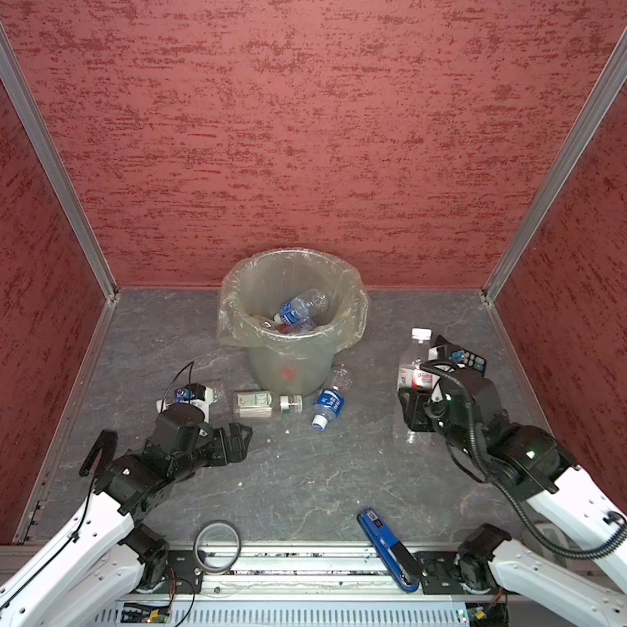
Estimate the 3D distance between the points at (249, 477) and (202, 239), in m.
0.648
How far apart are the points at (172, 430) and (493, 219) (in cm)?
98.1
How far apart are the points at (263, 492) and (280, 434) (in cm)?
13.9
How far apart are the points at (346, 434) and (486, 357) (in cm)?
45.8
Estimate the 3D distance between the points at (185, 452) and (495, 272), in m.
1.046
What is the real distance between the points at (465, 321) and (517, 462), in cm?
74.6
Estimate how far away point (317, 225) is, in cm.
108.5
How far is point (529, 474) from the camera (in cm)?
47.2
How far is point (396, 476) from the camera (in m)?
0.881
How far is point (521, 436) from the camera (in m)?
0.526
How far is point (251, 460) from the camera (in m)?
0.901
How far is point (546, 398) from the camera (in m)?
1.026
